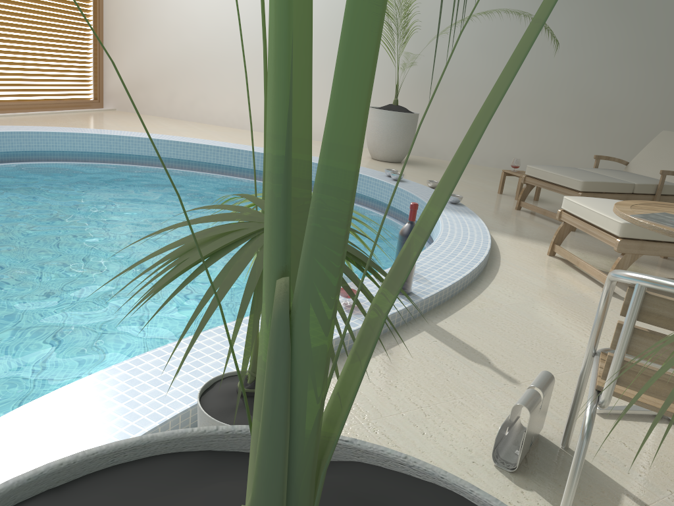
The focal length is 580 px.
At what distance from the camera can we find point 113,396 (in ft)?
5.56

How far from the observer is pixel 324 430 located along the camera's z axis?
1.16ft

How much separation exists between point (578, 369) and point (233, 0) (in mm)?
7802

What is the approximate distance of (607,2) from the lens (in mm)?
7380

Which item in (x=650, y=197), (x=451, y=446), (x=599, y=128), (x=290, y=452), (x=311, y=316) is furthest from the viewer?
(x=599, y=128)

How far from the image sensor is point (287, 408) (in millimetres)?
296

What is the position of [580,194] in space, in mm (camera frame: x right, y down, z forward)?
(2009, -485, 4809)

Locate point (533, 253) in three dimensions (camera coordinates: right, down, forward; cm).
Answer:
(137, 1, 406)

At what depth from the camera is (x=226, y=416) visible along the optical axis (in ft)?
4.13

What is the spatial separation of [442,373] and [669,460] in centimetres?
78

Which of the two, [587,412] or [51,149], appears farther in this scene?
[51,149]

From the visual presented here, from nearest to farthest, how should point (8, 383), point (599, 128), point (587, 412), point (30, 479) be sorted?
1. point (30, 479)
2. point (587, 412)
3. point (8, 383)
4. point (599, 128)

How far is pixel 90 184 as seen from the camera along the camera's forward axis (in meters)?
5.55

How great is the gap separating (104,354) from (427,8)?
6896 mm

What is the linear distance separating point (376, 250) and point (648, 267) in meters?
1.94

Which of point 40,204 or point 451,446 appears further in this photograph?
point 40,204

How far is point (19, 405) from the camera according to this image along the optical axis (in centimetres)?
215

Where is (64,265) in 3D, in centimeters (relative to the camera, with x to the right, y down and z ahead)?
(-164, 7, 352)

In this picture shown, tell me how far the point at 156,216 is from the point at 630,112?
6.23 metres

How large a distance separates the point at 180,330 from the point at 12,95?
672cm

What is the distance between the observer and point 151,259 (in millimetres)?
3785

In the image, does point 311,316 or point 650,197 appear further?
point 650,197

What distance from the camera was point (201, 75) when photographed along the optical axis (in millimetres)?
8930
